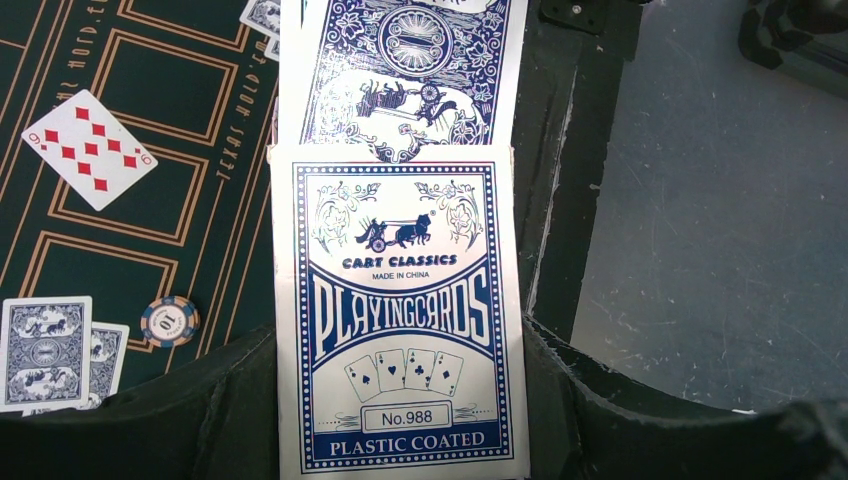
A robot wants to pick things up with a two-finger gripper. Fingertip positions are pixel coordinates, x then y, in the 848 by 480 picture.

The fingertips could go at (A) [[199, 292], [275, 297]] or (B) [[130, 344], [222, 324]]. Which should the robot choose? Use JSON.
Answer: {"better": "B", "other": "misses"}

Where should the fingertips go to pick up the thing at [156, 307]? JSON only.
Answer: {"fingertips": [[168, 285], [182, 356]]}

